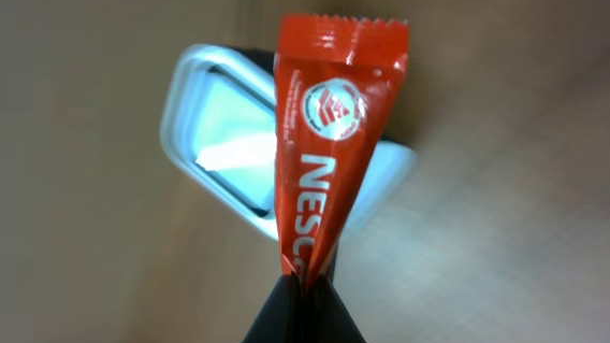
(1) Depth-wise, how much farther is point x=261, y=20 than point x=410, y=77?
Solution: About 74 millimetres.
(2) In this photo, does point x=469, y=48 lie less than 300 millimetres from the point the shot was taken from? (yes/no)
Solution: Yes.
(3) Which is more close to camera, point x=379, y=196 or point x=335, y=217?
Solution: Point x=335, y=217.
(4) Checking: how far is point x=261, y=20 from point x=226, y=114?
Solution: About 124 millimetres.
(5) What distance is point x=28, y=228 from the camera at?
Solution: About 321 millimetres.
